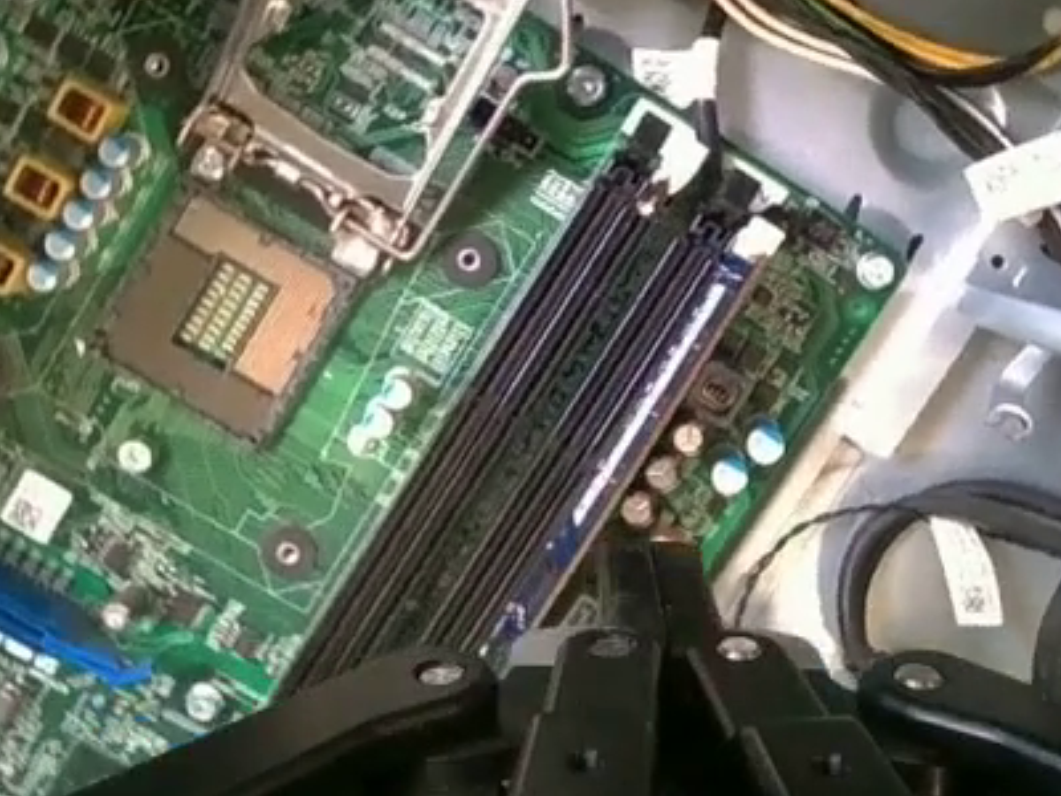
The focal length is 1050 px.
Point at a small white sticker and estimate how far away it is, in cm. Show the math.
Position in the image: (966, 566)
Edge pixels: (954, 520), (983, 625)
Span in pixels = √((983 − 954)² + (625 − 520)²) = 109 px
True span ≈ 2.3 cm
Distance from the camera = focal length × true span ÷ span in pixels = 1050 × 2.3 ÷ 109 = 22.2 cm
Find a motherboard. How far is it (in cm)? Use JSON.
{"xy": [218, 330], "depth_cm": 21.8}
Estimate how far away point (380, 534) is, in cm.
21.9
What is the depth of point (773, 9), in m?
0.214
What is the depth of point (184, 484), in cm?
22.3
